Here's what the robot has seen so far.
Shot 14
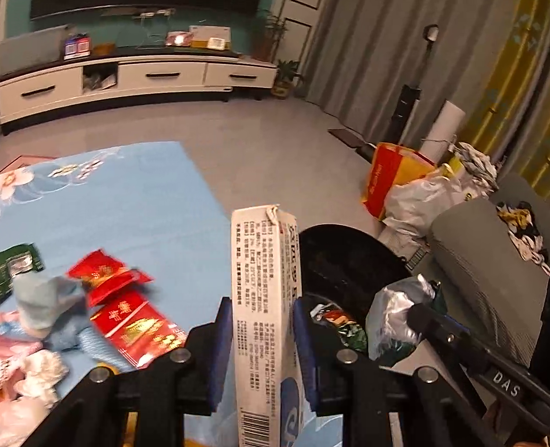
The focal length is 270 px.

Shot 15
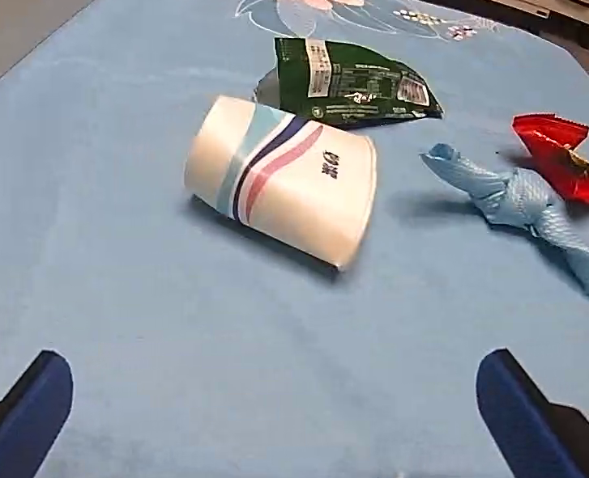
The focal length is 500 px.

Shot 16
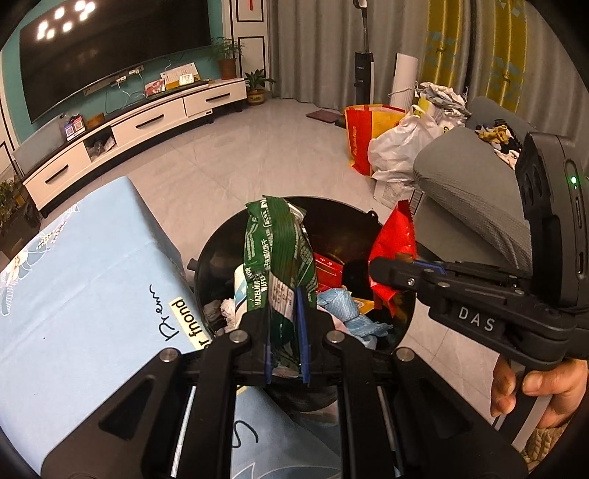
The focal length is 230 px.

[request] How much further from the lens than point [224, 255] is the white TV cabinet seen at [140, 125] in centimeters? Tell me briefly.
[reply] 100.6 cm.
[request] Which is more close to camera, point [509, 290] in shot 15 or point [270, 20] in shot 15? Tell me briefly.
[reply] Looks like point [509, 290] in shot 15.
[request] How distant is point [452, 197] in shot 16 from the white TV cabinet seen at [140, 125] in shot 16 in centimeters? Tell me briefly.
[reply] Just about 183.3 cm.
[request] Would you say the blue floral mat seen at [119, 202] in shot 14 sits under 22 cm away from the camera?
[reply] Nope
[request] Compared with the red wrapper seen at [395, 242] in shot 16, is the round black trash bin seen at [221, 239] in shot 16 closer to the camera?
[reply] Nope
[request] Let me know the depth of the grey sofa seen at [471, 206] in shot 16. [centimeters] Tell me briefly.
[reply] 39.1 cm from the camera.
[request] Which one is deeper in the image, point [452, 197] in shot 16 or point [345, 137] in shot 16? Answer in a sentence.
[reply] It's point [345, 137] in shot 16.
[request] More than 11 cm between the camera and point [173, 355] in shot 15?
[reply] Yep
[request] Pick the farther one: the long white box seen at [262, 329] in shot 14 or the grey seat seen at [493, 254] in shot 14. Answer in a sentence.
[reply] The grey seat lies farther out.
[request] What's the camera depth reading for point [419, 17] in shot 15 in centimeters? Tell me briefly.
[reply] Close to 49.3 cm.
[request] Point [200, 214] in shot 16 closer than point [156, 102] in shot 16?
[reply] Yep
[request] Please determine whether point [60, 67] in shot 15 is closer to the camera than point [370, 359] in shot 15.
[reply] Nope
